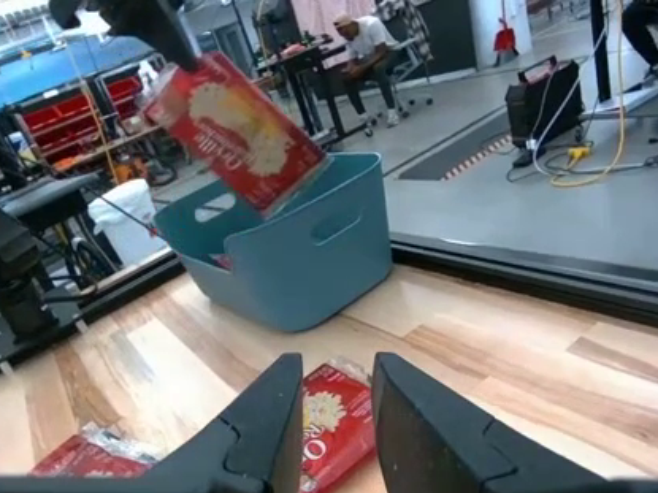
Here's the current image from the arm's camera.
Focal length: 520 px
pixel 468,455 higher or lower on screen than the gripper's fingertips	lower
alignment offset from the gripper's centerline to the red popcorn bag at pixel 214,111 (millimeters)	81 to the left and 40 up
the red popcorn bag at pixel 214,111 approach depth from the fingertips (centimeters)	42
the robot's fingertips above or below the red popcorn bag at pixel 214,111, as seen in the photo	below
